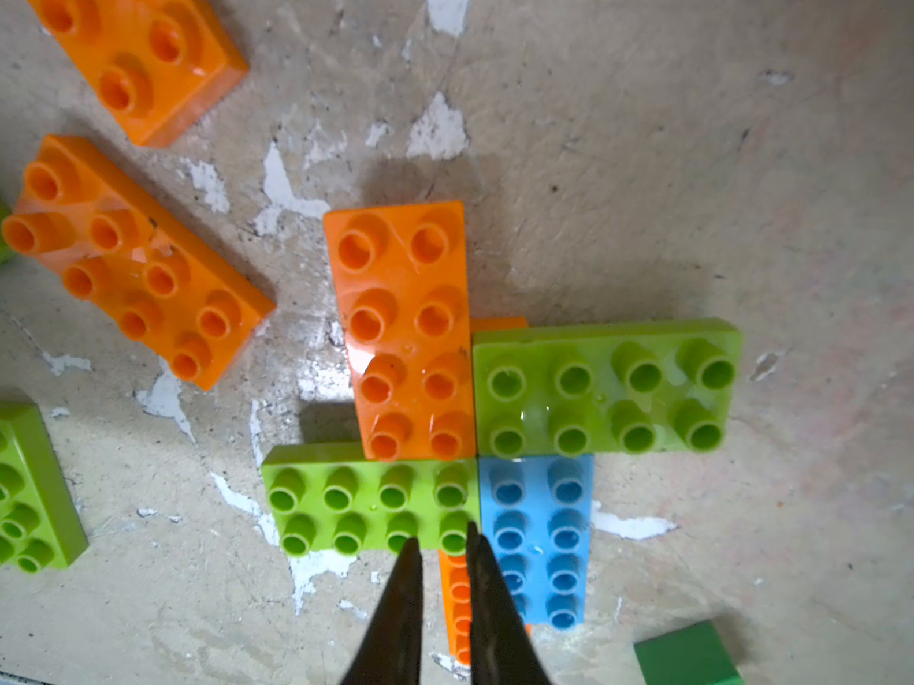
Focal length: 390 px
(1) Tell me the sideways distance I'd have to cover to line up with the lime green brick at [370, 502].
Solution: left 2.2 cm
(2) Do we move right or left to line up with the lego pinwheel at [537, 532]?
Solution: right
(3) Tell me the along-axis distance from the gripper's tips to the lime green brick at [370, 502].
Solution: 2.1 cm
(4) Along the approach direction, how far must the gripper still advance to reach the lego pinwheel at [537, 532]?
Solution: 1.7 cm
